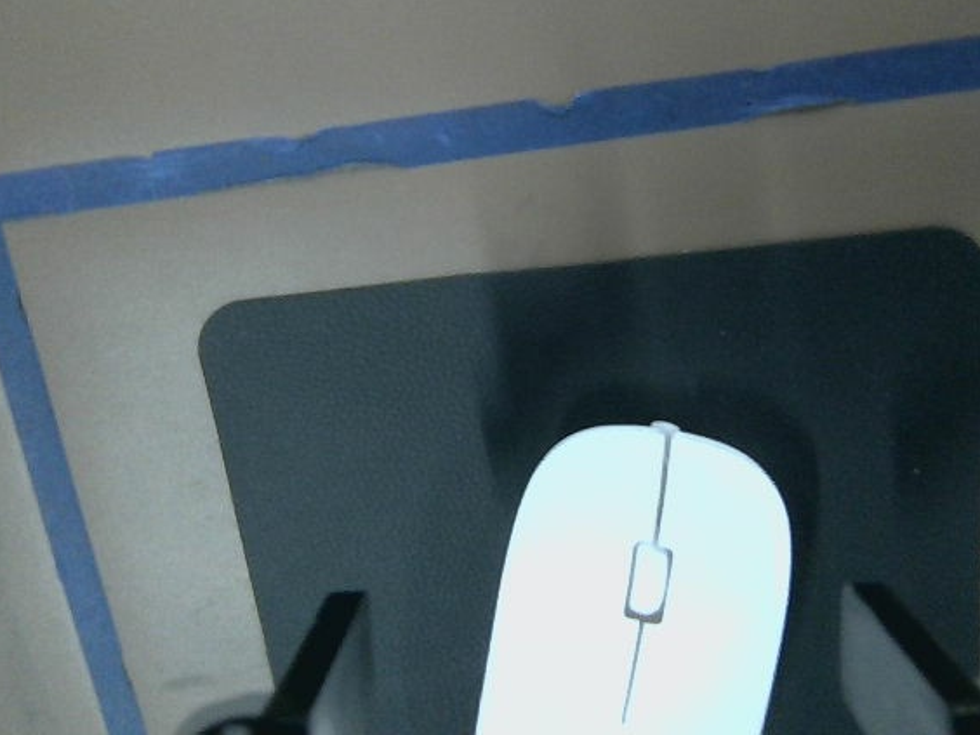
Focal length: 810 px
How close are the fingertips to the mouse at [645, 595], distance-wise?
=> 0.009 meters
